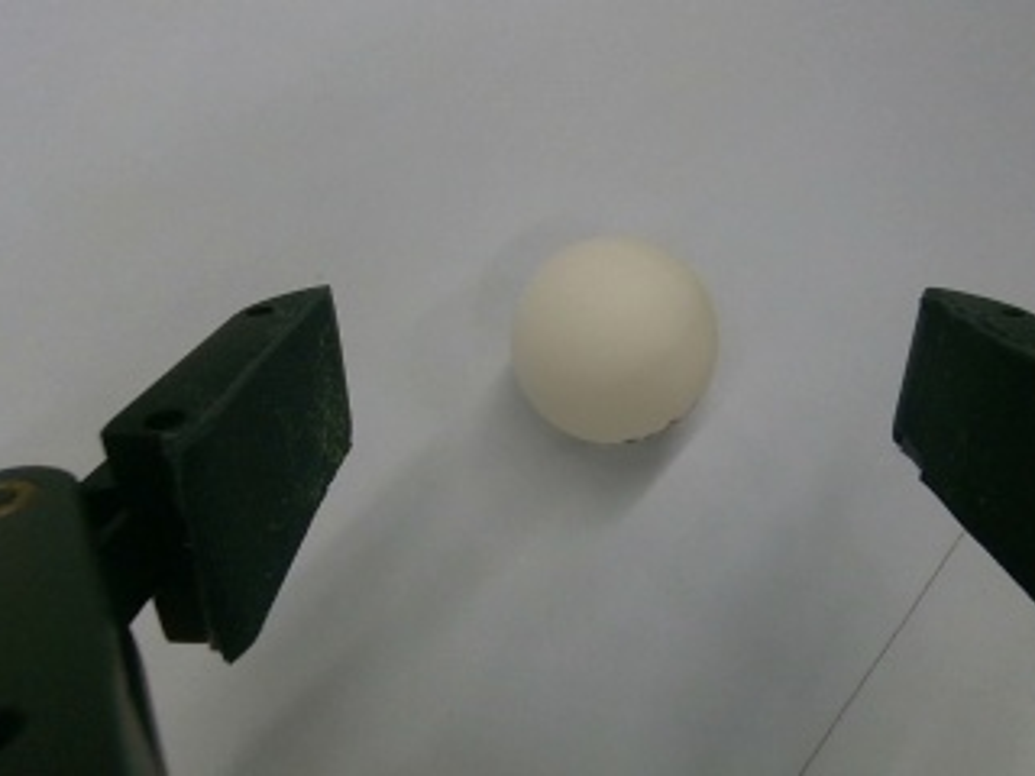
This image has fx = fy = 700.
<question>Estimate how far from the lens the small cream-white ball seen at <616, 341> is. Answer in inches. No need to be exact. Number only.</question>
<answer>5</answer>
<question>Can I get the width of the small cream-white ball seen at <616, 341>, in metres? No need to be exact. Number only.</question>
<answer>0.04</answer>
